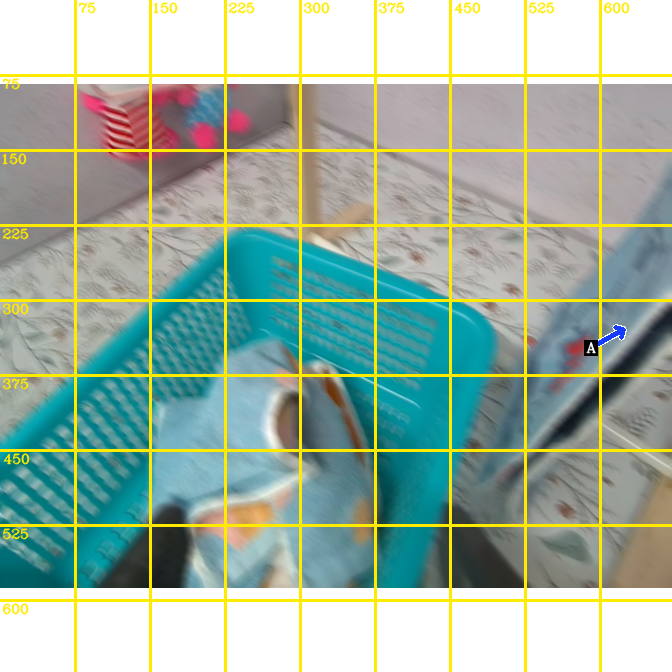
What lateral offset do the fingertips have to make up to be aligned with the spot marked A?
5.6 inches to the right
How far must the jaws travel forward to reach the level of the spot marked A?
4.1 inches
